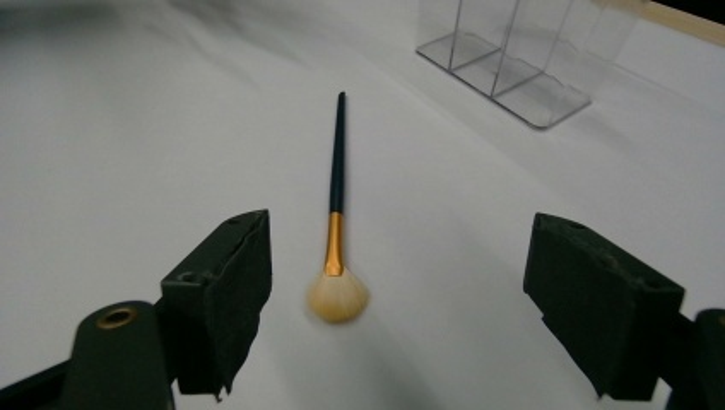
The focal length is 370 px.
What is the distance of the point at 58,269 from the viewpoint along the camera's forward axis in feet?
0.615

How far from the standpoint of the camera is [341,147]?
0.226 meters

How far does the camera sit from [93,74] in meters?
0.306

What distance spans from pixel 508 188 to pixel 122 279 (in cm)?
20.5

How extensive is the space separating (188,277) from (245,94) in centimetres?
23.7

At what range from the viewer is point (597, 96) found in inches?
10.03

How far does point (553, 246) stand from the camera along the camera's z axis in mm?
88

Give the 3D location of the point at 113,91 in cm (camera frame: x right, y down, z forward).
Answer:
(-19.5, -8.9, 28.9)

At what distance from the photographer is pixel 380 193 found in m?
0.207

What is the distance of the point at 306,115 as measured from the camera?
256 mm

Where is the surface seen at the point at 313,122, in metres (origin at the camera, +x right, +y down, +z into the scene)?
(-0.033, -0.056, 0.251)

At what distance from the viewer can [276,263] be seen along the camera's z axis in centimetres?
18.2

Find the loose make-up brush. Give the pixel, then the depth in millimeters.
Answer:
(337, 212), 192 millimeters

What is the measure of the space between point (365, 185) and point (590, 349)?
14.9 centimetres

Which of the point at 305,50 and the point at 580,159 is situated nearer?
the point at 580,159

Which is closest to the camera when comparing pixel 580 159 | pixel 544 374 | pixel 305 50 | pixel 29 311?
pixel 544 374

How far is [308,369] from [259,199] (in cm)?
9.9

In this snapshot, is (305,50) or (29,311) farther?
(305,50)
